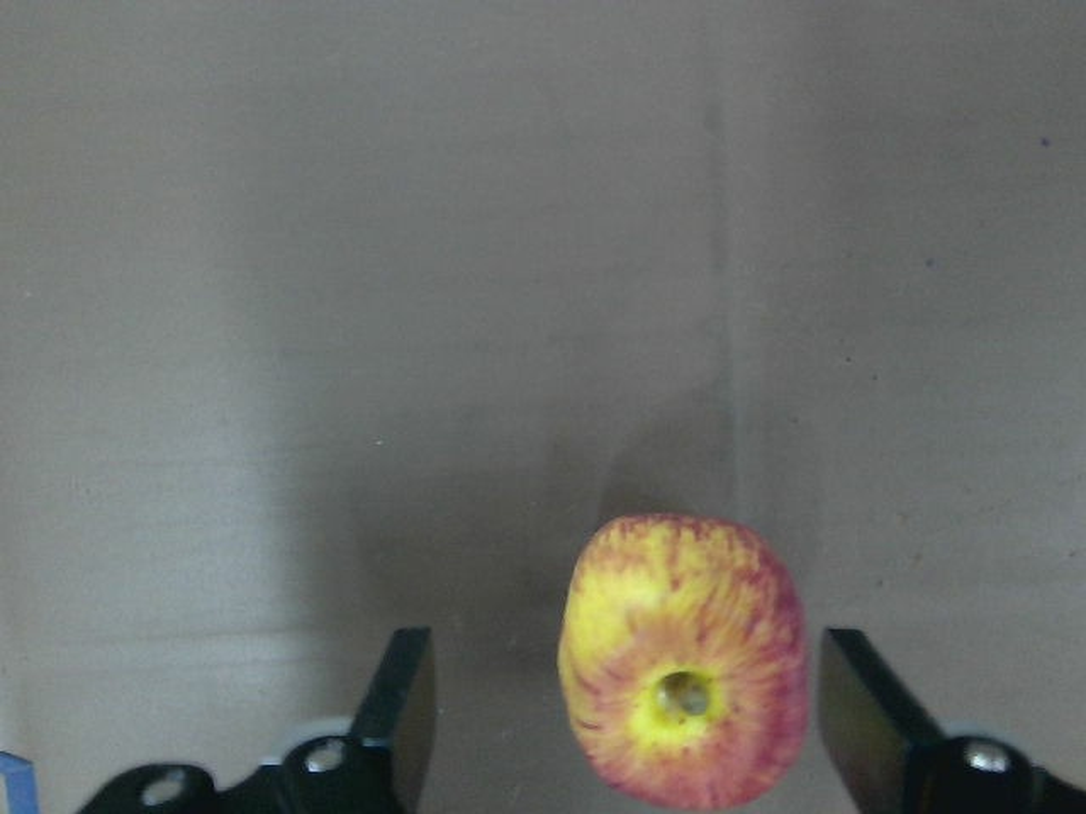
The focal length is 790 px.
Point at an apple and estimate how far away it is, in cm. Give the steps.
Pixel: (684, 640)
Edge pixels: (559, 662), (806, 662)
Size in the image = 806 - 559 = 247 px
Physical size ~ 5.6 cm
Depth = focal length * physical size / size in the image = 790 * 5.6 / 247 = 17.9 cm
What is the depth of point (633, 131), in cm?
23.3
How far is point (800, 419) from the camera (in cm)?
24.0
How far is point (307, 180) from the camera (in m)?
0.23
